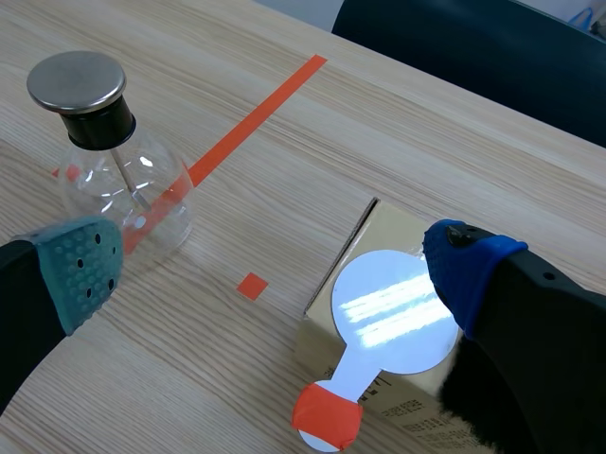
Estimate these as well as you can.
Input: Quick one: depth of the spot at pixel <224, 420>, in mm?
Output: Relative to the camera, the spot at pixel <224, 420> sits at a depth of 255 millimetres.
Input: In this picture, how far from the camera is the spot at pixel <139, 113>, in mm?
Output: The spot at pixel <139, 113> has a depth from the camera of 415 millimetres.
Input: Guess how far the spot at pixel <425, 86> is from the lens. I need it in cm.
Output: The spot at pixel <425, 86> appears at a camera distance of 49.3 centimetres.
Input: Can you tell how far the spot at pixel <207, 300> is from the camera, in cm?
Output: The distance between the lens and the spot at pixel <207, 300> is 30.3 centimetres.
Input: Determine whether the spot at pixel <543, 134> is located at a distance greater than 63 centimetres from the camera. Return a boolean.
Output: False
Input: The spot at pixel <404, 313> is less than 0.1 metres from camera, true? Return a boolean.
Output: False
